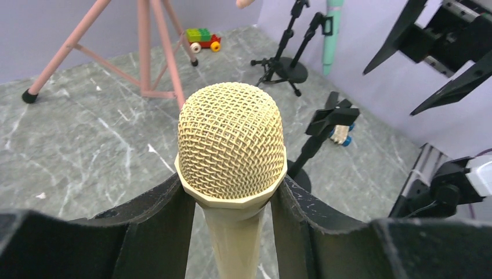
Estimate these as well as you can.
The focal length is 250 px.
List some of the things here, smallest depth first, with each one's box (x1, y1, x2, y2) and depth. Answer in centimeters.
- black microphone stand: [287, 92, 360, 192], 33.5 cm
- pink tripod: [22, 0, 198, 110], 45.4 cm
- teal microphone: [323, 0, 344, 75], 61.1 cm
- colorful toy car: [186, 28, 221, 53], 69.7 cm
- black microphone stand: [251, 0, 332, 96], 76.0 cm

